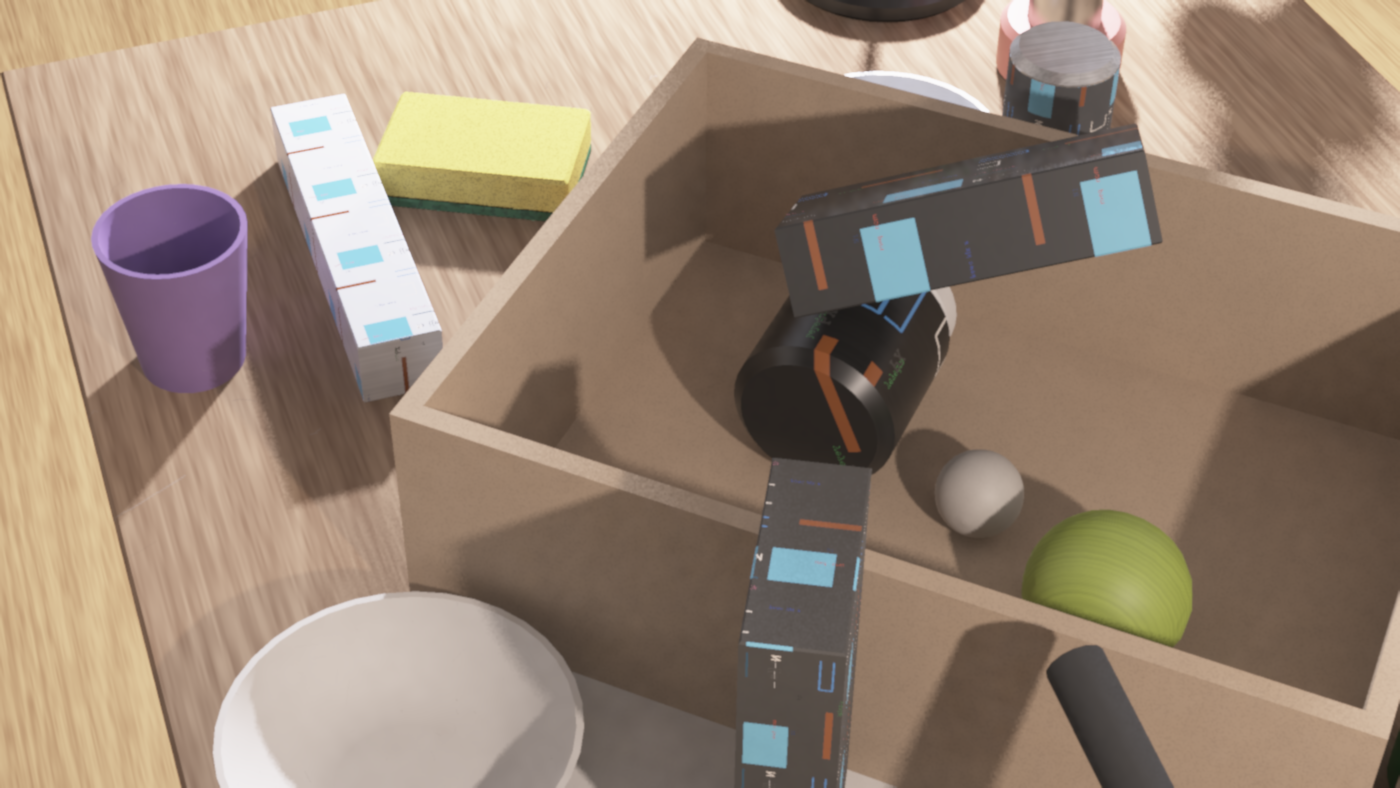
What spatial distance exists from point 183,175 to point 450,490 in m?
0.38

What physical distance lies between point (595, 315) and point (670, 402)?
5.9 centimetres

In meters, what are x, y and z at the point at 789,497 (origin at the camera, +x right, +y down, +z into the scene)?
(0.032, 0.037, 0.802)

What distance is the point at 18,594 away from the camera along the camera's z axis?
1.85 meters

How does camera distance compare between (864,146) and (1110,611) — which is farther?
(864,146)

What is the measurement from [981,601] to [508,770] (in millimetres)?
214

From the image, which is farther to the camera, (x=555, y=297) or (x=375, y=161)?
(x=375, y=161)

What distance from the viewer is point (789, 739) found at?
0.78 metres

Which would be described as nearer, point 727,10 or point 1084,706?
point 1084,706

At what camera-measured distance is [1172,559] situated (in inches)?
36.64

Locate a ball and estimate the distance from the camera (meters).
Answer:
(979, 493), 0.998 meters

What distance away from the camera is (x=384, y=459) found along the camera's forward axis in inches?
41.89

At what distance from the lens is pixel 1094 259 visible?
1.08 metres

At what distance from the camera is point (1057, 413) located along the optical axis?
108.7 centimetres

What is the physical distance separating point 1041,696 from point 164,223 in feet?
1.63

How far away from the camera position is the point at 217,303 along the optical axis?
1.06 m

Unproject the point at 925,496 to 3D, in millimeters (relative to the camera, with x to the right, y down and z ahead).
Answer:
(104, 47, 1044)

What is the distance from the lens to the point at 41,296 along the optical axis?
2131 mm
